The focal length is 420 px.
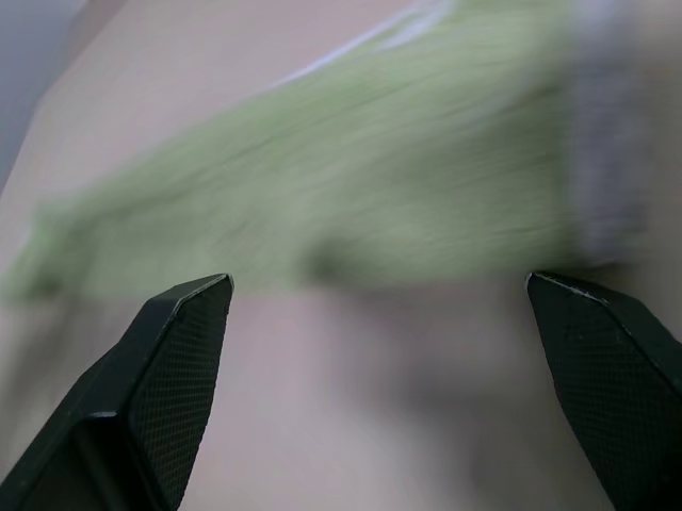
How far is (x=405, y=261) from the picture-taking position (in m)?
0.11

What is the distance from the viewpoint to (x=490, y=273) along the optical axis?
0.10 m

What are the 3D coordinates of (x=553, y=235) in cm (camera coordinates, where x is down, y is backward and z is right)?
(-0.4, -9.0, 4.7)

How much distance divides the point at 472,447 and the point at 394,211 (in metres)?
0.06

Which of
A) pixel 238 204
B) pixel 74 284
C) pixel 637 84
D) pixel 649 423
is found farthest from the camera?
pixel 74 284

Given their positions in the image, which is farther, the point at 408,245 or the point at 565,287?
the point at 408,245

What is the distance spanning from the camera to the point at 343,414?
114 mm

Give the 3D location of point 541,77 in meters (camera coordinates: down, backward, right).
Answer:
(-0.041, -0.095, 0.047)

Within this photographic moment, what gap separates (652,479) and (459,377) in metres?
0.04

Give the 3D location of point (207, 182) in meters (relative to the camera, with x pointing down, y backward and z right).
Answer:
(-0.033, -0.191, -0.058)

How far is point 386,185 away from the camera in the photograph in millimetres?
119

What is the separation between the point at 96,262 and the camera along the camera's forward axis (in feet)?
0.85

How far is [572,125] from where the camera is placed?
8.9 cm

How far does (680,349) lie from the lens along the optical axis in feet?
0.20

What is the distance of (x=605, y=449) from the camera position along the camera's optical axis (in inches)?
2.73

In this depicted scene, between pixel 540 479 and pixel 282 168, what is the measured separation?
120 millimetres

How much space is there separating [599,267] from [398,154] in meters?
0.06

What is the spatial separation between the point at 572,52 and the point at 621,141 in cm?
2.4

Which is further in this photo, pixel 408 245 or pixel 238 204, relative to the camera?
pixel 238 204

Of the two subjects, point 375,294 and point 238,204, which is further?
point 238,204

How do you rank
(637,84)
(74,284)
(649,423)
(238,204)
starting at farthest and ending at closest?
(74,284) → (238,204) → (637,84) → (649,423)

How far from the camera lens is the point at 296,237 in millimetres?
139

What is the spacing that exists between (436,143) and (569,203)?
0.119ft
